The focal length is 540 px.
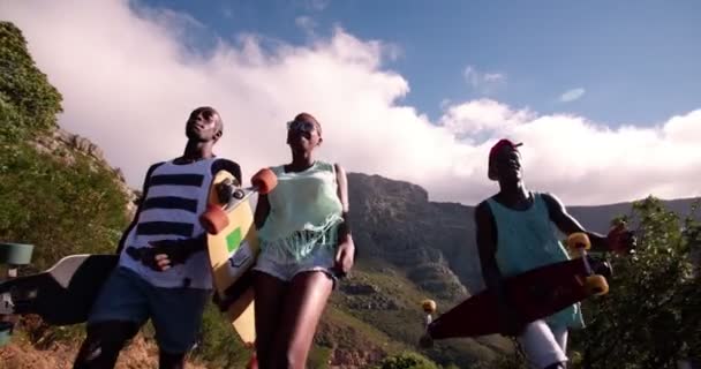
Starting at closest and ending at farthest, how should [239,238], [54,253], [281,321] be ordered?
[281,321]
[239,238]
[54,253]

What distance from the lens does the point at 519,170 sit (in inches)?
155

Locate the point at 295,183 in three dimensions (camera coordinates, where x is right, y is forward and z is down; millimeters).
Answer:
(-359, 3570, -4)

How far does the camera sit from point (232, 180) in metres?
3.65

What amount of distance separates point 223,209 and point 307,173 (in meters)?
0.71

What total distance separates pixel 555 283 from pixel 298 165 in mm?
1848

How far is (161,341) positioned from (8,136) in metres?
12.2

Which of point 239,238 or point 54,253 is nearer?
point 239,238

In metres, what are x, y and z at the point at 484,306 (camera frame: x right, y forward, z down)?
(0.90, 3.66, 0.82)

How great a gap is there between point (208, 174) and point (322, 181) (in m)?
0.81

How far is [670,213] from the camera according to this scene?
16172mm

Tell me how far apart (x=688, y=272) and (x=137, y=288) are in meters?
15.2

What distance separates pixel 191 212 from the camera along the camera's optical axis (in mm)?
3572

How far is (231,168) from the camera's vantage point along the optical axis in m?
3.85

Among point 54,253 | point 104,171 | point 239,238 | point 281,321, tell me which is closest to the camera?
point 281,321

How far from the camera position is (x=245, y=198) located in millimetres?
3260

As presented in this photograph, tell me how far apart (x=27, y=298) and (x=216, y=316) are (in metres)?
10.3

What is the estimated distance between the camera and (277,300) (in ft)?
10.4

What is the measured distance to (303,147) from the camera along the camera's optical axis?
3773 millimetres

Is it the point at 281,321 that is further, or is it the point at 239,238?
the point at 239,238

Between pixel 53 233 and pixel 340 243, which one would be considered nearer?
pixel 340 243

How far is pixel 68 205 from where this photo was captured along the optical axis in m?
10.5

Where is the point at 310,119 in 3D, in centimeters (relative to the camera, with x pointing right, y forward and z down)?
(-28, 387, -46)
